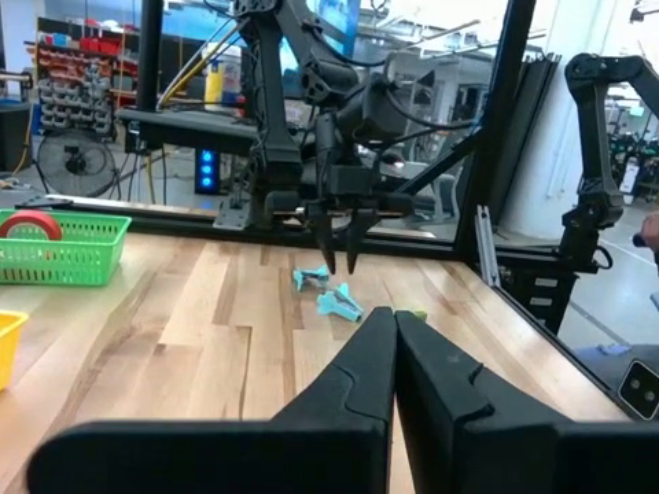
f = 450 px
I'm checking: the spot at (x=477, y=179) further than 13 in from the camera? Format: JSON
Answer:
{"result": true}
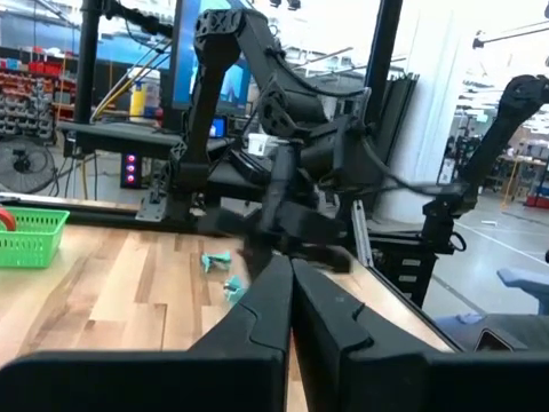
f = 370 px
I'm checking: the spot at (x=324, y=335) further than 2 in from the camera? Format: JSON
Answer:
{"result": true}
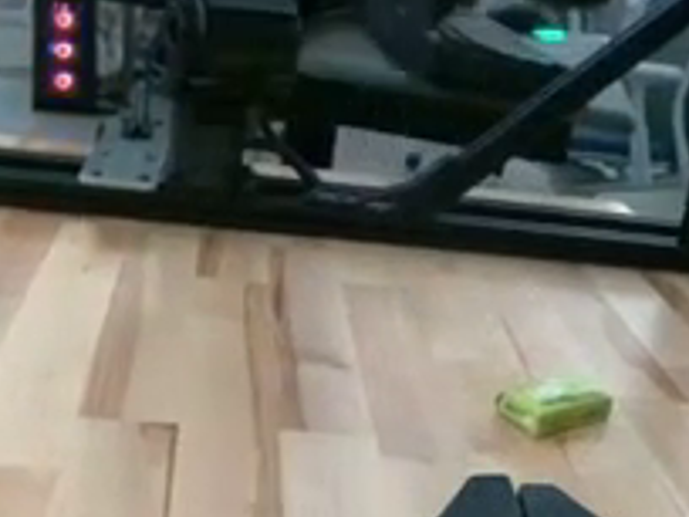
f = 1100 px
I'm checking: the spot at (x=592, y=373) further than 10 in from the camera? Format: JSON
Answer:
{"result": true}
